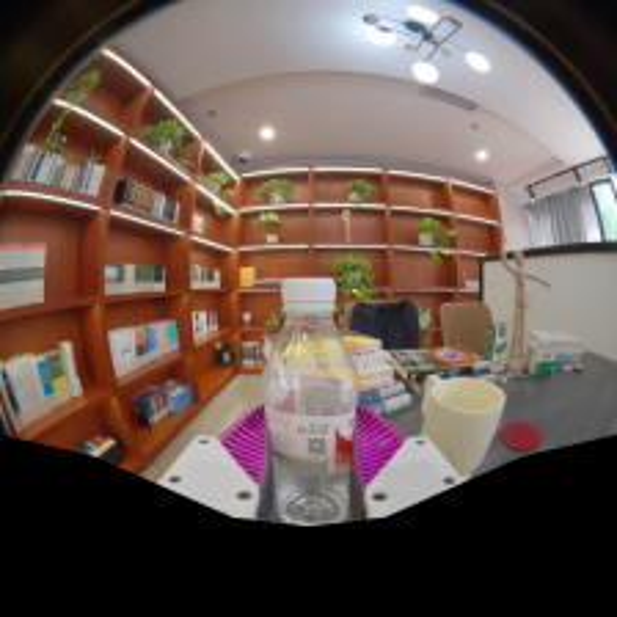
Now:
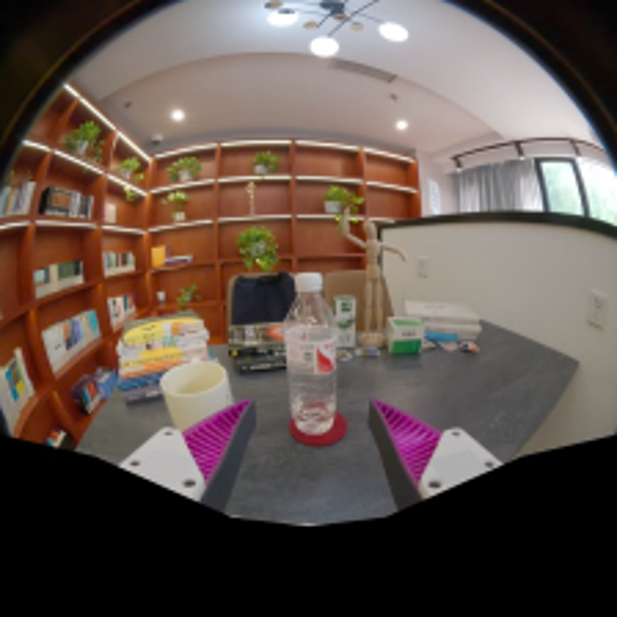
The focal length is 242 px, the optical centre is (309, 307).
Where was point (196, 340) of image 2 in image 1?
[377, 361]
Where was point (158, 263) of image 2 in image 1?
[246, 283]
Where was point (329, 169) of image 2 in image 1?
[419, 200]
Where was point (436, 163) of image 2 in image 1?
[512, 194]
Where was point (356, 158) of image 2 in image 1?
[443, 189]
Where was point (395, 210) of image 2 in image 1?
[481, 243]
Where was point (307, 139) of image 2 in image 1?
[397, 168]
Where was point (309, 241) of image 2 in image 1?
[404, 272]
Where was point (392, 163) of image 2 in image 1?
[474, 195]
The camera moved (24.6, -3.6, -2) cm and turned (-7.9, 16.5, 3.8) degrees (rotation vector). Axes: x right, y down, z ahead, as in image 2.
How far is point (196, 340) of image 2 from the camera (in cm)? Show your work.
Same point in image 1: (377, 361)
Lens distortion: too large to triangulate
Depth ≈ 48.0 cm
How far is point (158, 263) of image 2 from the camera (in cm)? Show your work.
Same point in image 1: (246, 283)
Lens distortion: too large to triangulate
Depth ≈ 217.5 cm
